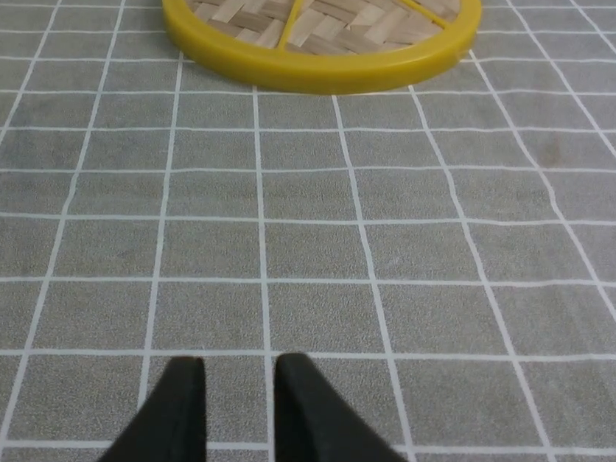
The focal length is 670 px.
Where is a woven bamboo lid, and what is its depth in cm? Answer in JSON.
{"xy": [378, 3], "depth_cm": 44.5}
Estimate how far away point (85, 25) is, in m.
0.493
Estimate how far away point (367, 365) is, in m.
0.266
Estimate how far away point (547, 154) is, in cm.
36.9
